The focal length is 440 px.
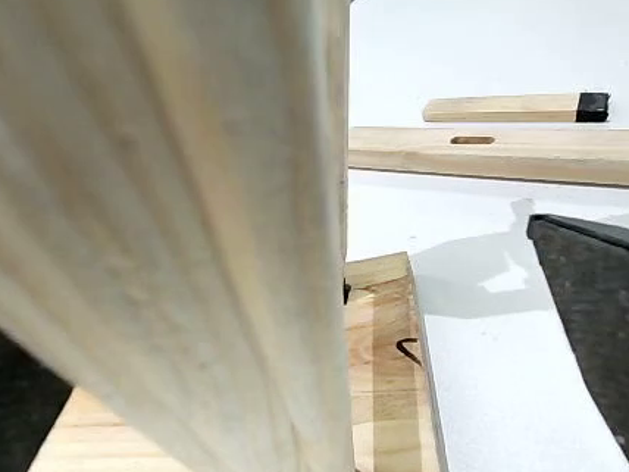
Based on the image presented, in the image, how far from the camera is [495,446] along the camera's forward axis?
0.570 feet

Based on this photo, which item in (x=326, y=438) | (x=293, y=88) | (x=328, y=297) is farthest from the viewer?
(x=326, y=438)

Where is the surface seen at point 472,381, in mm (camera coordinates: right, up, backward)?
(71, -65, -197)

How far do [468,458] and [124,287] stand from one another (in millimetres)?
161

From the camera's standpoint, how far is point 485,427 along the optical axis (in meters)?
0.180

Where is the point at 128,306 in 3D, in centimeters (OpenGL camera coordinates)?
(-2.7, -1.0, -6.8)

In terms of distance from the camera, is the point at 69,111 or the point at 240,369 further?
the point at 240,369

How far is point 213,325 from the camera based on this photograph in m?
0.066

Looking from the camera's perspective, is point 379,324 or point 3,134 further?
point 379,324

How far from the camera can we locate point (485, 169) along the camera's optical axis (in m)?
0.296

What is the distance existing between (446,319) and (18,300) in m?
0.196

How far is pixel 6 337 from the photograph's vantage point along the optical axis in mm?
69

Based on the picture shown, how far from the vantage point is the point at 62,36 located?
4.5cm

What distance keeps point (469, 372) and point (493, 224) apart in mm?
106

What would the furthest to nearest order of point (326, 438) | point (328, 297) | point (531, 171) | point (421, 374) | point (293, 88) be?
point (531, 171) > point (421, 374) > point (326, 438) > point (328, 297) > point (293, 88)

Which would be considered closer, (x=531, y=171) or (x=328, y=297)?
(x=328, y=297)

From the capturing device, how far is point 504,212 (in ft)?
0.895

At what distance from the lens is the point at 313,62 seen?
0.043 m

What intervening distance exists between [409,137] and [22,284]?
0.314 metres

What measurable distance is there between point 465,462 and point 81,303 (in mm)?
159

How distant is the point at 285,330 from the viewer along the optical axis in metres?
0.066

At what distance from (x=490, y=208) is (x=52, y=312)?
0.262 meters

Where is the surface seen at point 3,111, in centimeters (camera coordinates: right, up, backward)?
(-3.4, 1.4, -5.3)
